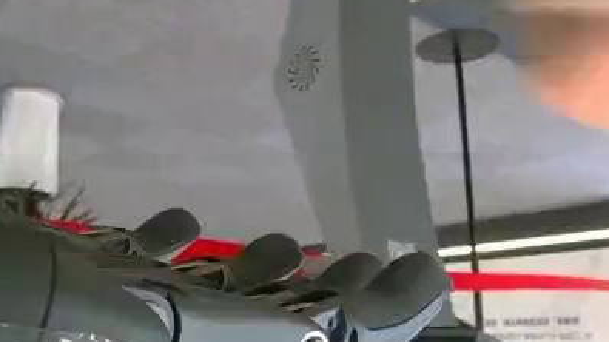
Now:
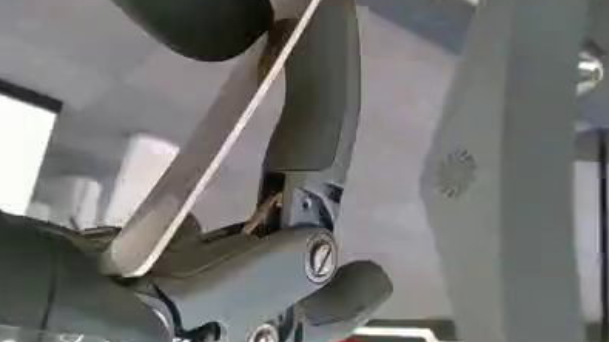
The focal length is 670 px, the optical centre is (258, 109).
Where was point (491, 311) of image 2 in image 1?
[343, 189]
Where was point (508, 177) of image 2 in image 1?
[349, 66]
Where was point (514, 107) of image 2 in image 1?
[350, 1]
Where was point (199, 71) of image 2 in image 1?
[62, 12]
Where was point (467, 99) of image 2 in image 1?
out of view
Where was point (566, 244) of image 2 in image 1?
[407, 122]
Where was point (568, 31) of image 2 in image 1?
out of view
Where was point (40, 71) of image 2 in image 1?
out of view
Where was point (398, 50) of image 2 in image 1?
out of view
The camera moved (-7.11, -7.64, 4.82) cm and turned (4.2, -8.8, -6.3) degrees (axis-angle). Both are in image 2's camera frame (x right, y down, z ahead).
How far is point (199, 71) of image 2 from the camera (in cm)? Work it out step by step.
Same point in image 1: (62, 12)
Lens distortion: small
With the camera's turn undone = (62, 12) rotated by (-4.2, 8.8, 6.3) degrees = (179, 49)
Shift in y = 49 − 71 = -22 px
Pixels from centre = 49 − 109 = -60 px
Depth = (focal length × move down − pixels from centre × move ahead) ÷ shift = (670 × (-7.64) − (-60) × 4.82) ÷ (-22) = (-5118.8 − (-289.2)) ÷ (-22) = -4829.6 ÷ (-22) = 219.5 cm
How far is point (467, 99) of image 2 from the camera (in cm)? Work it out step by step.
Same point in image 1: out of view, so can't triangulate
Depth ≈ 124.0 cm
